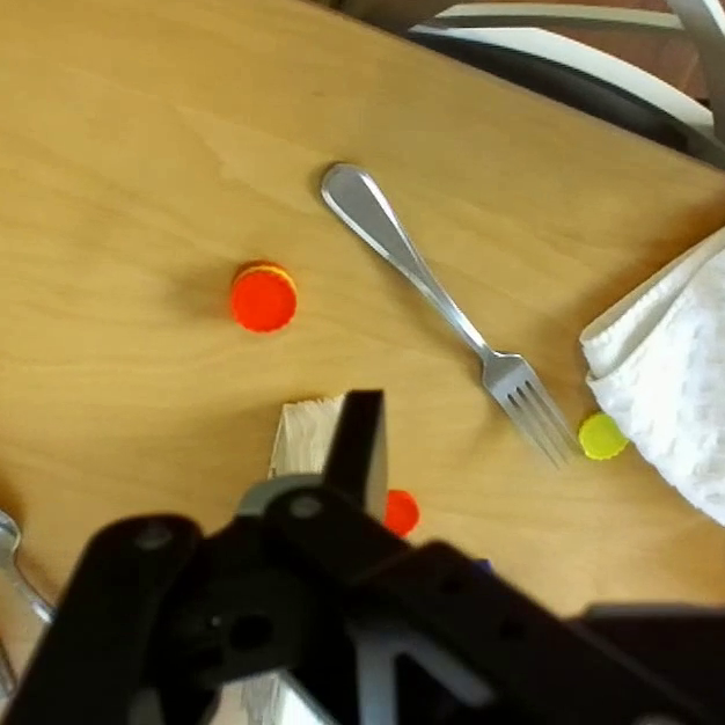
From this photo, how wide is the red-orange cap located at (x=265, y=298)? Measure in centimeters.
About 3.1 cm.
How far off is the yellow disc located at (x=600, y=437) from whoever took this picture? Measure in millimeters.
Maybe 504 mm.
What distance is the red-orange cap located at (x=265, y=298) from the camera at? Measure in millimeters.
It's 413 mm away.
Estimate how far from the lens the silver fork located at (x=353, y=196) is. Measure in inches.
I'd say 16.2 in.
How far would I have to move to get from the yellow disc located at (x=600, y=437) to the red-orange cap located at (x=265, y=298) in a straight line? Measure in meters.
They're about 0.215 m apart.
